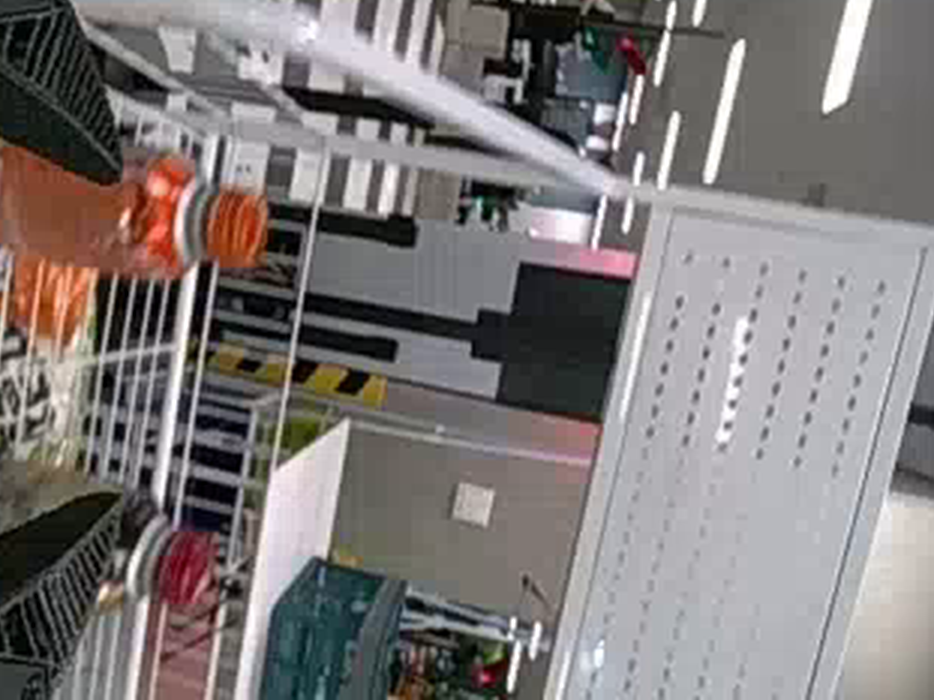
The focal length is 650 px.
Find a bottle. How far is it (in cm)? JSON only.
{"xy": [142, 226], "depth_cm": 29.0}
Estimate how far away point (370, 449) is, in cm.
224.6
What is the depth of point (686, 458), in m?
0.464
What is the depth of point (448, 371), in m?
2.223
